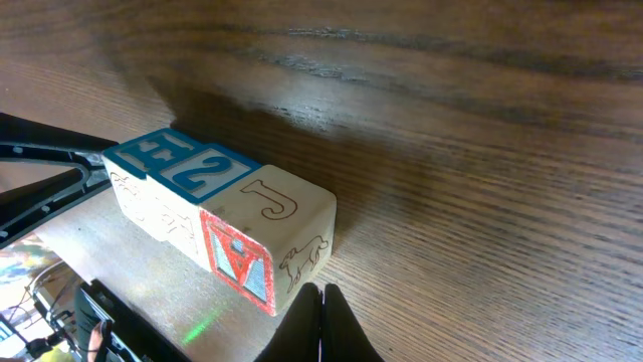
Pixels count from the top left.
distance from camera to the spot at pixel <359, 215>, in m?
0.101 m.
distance from camera to the spot at pixel <373, 316>, in m?
0.119 m.
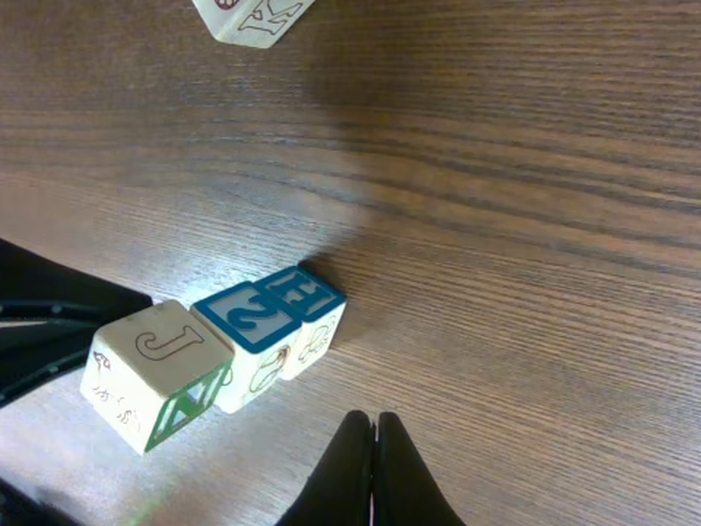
distance from camera to the spot at pixel <660, 422>, in m?
0.154 m.
distance from camera to the spot at pixel <628, 503>, in m?
0.166 m.
